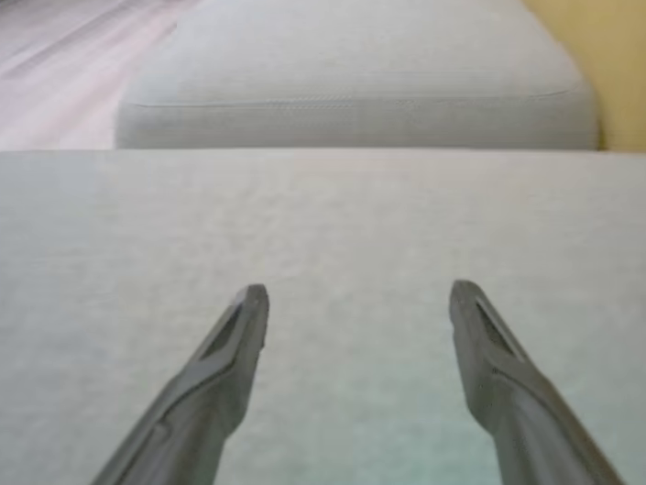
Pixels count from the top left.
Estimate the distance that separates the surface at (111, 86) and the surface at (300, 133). 121.5cm.
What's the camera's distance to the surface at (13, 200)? 29.3cm.
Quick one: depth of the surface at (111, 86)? 146.3cm.
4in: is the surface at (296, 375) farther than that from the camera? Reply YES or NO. YES.
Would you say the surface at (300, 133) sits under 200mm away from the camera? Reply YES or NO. NO.
